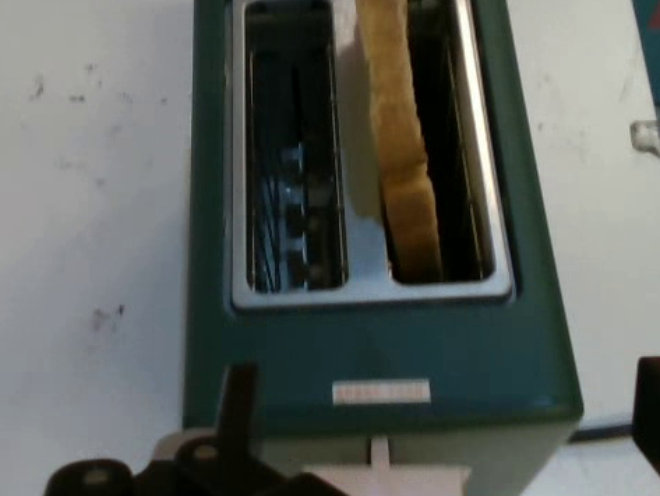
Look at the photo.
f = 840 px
- Not the pixel distance, the real one: how far is the toaster seen at (208, 250) from the pale lever knob seen at (401, 488)? I need it in centimeters. A rough figure will do. Reply in plain English.
- Straight line: 10 cm.
- Estimate the distance from the camera to the toast seen at (395, 111). I need it in centimeters. A rough figure will do. Reply in plain English.
- About 26 cm.
- Let me know the depth of the toaster seen at (208, 250). I need it in centimeters. A rough figure will do. Reply in plain English.
- 29 cm, roughly.
- Which one is deeper in the image, the point at (646, 354) or the point at (304, 323)? Reply in plain English.
- That would be the point at (646, 354).
- Is the pale lever knob seen at (401, 488) nearer to the camera than the point at (515, 463), or the other way round? Reply in plain English.
- That's the pale lever knob seen at (401, 488).
- Tell which is farther away: the point at (74, 94) or the point at (378, 193). Reply in plain English.
- The farther one is the point at (74, 94).
